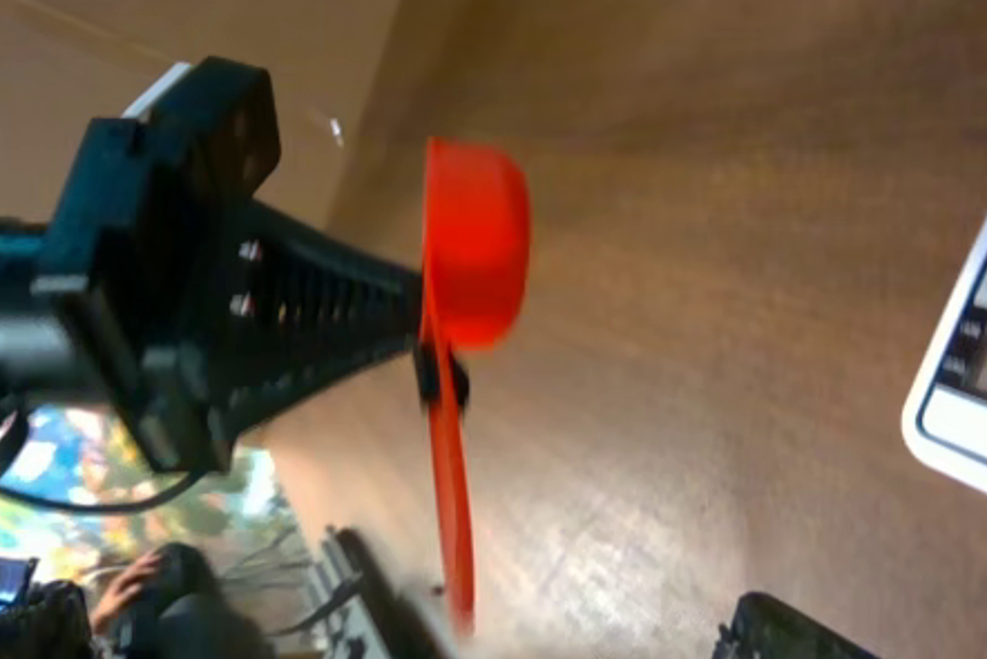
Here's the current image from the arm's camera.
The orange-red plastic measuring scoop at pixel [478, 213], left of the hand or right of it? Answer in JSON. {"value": "right"}
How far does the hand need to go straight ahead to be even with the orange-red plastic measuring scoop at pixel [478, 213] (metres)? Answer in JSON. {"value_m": 0.106}
